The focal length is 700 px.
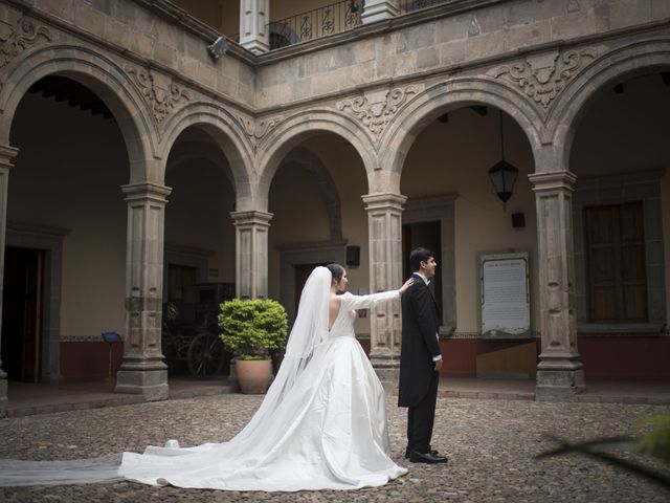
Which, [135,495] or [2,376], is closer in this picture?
[135,495]

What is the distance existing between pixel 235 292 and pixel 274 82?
12.6 ft

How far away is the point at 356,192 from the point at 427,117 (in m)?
3.81

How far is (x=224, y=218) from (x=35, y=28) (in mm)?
7221

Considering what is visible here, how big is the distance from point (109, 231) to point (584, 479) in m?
9.80

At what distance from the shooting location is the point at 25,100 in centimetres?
1074

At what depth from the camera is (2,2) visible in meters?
7.37

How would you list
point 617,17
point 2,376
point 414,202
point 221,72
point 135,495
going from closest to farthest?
1. point 135,495
2. point 2,376
3. point 617,17
4. point 221,72
5. point 414,202

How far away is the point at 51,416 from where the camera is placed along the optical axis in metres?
7.31

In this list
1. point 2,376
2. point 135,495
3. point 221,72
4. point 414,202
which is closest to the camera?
point 135,495

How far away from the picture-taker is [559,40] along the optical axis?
28.4 feet

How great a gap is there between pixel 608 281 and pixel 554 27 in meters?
4.07

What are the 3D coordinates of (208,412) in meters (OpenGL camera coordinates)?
(-1.39, -1.77, -7.68)

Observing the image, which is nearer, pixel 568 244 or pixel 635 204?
pixel 568 244

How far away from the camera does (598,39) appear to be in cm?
845

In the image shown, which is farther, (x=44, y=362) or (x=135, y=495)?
(x=44, y=362)

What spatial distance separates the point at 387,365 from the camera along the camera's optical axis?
961cm

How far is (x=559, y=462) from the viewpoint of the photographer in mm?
4688

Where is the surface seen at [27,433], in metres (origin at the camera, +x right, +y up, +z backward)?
(-2.70, -1.60, -6.11)

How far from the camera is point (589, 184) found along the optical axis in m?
10.9

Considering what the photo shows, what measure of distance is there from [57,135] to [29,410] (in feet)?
18.0

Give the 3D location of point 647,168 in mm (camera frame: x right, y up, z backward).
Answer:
(4671, 1244, -10398)

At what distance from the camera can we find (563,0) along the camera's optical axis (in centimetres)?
873
